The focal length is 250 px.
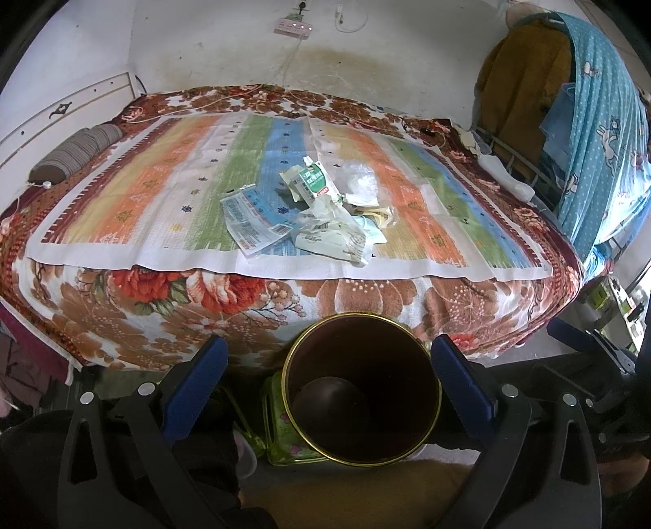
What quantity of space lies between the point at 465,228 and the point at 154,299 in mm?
691

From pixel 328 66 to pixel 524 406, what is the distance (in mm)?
1473

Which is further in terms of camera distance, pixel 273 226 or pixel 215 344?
pixel 273 226

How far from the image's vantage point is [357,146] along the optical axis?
82.1 cm

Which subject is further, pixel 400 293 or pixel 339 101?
pixel 339 101

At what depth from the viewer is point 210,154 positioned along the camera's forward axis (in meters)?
0.581

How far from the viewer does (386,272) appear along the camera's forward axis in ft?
1.319

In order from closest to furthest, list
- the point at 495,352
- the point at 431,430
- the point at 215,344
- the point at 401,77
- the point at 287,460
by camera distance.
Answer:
the point at 215,344 → the point at 431,430 → the point at 287,460 → the point at 495,352 → the point at 401,77

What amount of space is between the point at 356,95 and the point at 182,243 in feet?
4.215

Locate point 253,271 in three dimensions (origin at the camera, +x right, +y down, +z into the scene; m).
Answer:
(-0.109, 0.003, 0.346)

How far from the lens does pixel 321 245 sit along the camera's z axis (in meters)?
0.385

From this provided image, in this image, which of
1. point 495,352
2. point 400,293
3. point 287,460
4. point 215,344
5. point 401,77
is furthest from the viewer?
point 401,77

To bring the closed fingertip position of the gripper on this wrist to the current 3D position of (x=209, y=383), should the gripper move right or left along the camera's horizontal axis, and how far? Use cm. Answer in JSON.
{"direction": "left", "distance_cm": 5.0}

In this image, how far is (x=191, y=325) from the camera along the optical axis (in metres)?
0.362

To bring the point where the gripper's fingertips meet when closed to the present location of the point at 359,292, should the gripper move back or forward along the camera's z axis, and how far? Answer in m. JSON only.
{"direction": "forward", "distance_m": 0.255}

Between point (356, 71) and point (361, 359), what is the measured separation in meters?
1.369

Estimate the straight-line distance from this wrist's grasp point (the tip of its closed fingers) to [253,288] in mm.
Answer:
238

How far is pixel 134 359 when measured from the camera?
45.0 cm

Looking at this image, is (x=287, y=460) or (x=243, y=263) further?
(x=287, y=460)

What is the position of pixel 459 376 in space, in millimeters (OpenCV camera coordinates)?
(49, 41, 80)

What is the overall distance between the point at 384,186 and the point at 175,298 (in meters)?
0.546

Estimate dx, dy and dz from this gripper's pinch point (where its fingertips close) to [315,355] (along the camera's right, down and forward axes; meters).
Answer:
(-0.027, 0.130, 0.329)

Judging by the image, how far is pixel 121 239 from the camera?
314 millimetres

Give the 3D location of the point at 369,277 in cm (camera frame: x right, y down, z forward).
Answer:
(6.3, 1.3, 39.0)

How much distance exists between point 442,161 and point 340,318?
948 mm

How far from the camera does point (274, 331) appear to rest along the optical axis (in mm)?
390

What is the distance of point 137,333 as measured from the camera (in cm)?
36.2
